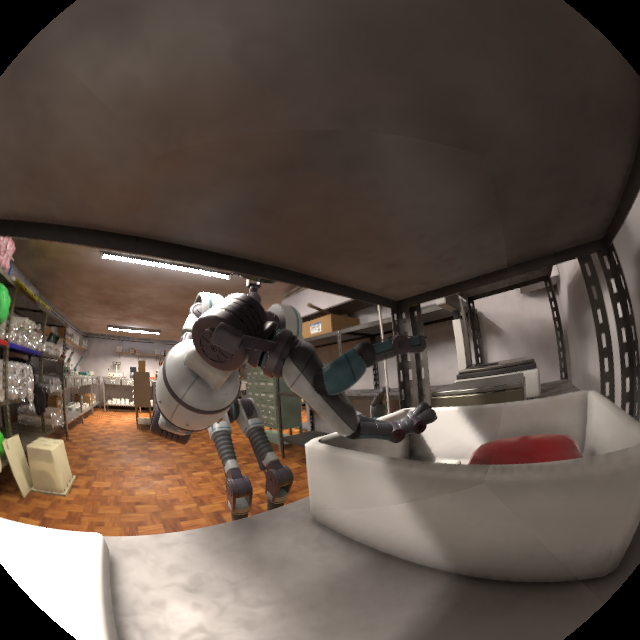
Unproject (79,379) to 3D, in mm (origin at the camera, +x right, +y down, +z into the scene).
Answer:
(-4101, 1015, 2580)

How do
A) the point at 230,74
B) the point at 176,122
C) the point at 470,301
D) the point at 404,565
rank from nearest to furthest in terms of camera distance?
the point at 230,74, the point at 176,122, the point at 404,565, the point at 470,301

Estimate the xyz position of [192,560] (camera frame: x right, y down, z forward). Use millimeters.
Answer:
(-139, 262, 142)

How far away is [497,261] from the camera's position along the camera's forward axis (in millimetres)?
388

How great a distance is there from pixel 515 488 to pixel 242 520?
332 millimetres

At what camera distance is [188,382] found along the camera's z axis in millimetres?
301

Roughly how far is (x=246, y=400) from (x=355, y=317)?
155.3cm

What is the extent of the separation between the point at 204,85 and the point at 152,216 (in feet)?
0.572

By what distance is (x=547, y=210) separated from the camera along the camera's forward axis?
0.689 ft

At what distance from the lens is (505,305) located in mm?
1385

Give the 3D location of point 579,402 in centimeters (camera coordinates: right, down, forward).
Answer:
(40.3, 12.8, 20.3)

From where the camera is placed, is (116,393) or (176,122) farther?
(116,393)

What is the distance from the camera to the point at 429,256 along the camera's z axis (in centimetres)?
37.8

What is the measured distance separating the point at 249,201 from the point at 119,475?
255.8 centimetres

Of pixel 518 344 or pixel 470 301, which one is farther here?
pixel 518 344

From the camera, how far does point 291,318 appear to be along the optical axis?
1091 millimetres

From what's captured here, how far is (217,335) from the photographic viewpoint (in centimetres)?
19.6

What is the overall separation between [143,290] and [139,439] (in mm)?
2134

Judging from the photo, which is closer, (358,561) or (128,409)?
(358,561)

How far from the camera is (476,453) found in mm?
243

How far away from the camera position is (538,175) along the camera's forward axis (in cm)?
15.7

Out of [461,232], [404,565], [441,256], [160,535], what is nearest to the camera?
[404,565]

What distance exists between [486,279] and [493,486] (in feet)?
1.534
